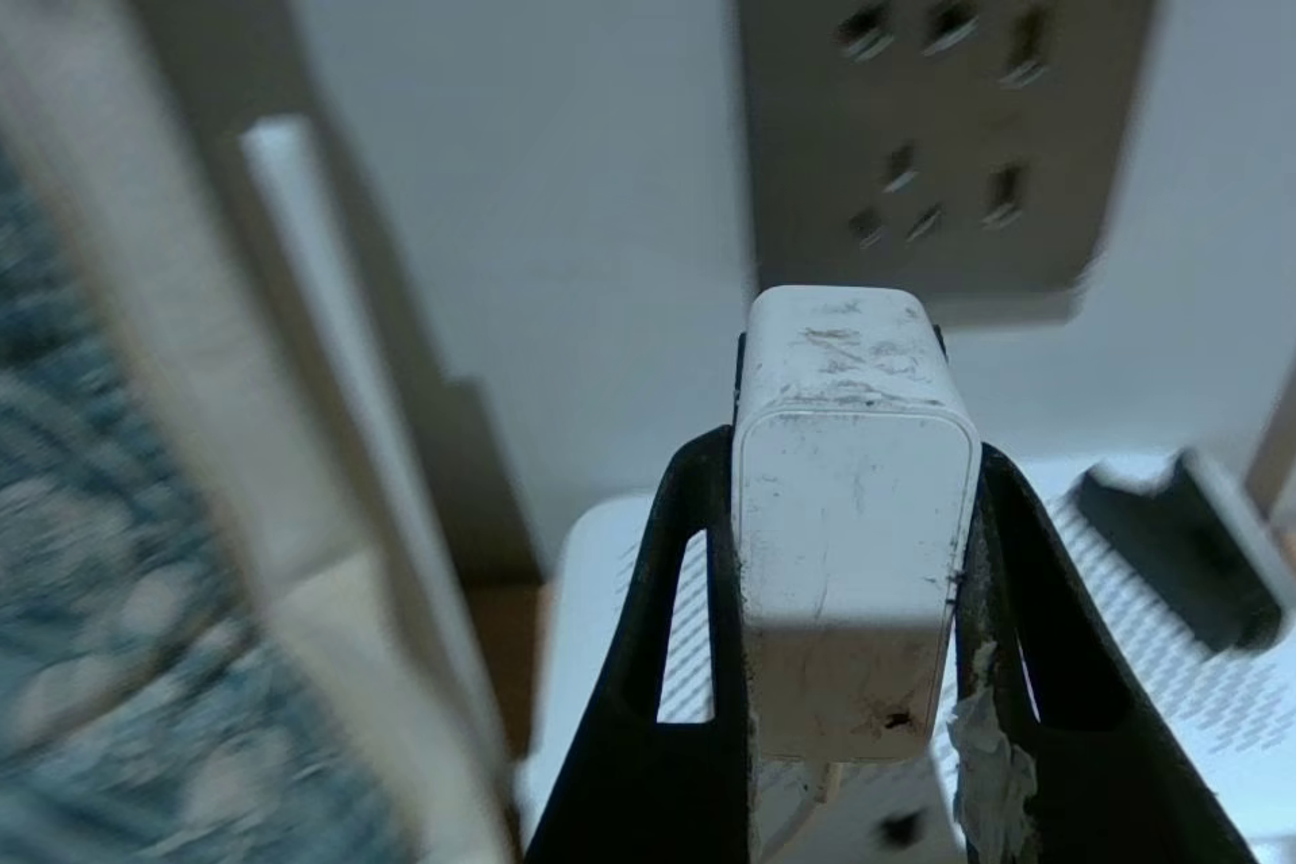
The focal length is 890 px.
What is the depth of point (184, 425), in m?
0.136
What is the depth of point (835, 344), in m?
0.118
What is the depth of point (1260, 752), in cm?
21.1
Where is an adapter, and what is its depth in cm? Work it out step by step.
Position in the image: (856, 499)
Edges: (731, 521), (968, 530)
Size in the image = sqrt((968 - 731)^2 + (530 - 521)^2) = 237 px
Real size ≈ 3.0 cm
Distance from the camera = focal length * real size / size in the image = 890 * 3.0 / 237 = 11.3 cm
